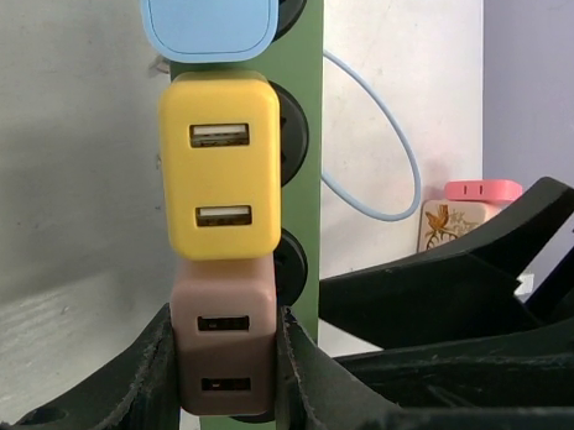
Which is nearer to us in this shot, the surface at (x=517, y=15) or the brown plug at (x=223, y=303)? the brown plug at (x=223, y=303)
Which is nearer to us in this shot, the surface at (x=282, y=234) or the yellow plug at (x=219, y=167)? the yellow plug at (x=219, y=167)
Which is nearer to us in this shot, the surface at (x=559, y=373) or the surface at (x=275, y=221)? the surface at (x=275, y=221)
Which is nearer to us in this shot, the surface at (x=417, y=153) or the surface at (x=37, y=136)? the surface at (x=37, y=136)
